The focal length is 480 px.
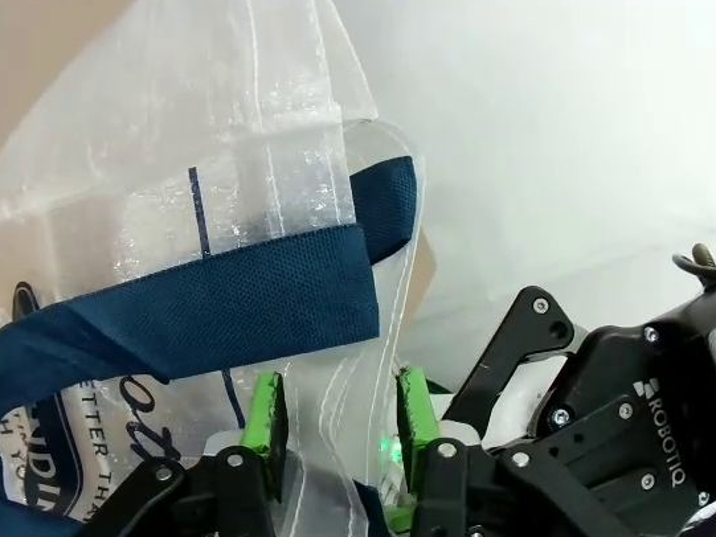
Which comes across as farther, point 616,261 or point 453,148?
point 453,148

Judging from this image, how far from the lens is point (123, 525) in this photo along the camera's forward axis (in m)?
0.08

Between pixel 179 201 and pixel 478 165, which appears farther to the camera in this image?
pixel 478 165

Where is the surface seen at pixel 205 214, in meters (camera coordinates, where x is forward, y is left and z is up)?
(0.144, 0.047, 0.017)

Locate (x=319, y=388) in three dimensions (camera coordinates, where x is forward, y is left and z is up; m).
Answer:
(0.141, 0.012, -0.036)

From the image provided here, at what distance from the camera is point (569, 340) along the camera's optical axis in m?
0.15

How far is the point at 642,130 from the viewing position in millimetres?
919

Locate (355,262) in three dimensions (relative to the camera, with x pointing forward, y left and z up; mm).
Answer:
(132, 1, 2)

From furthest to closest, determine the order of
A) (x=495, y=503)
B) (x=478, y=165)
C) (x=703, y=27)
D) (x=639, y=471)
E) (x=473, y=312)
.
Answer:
(x=473, y=312) > (x=478, y=165) > (x=703, y=27) > (x=639, y=471) > (x=495, y=503)

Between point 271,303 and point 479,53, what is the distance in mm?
1136

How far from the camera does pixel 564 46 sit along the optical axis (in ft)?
3.13

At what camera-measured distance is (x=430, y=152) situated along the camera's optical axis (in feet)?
4.17

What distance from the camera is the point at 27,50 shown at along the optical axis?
298mm

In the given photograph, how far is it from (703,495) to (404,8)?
128.1cm

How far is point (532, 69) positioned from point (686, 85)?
369 millimetres

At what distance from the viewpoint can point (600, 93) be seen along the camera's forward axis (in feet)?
3.10

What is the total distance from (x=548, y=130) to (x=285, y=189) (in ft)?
3.54

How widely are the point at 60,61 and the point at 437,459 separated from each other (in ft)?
1.36

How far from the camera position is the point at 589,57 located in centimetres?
92.9

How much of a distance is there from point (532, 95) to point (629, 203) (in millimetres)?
344

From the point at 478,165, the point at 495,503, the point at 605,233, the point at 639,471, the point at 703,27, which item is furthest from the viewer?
the point at 478,165

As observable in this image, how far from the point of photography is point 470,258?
1.31 meters

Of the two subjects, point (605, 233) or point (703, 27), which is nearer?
point (703, 27)
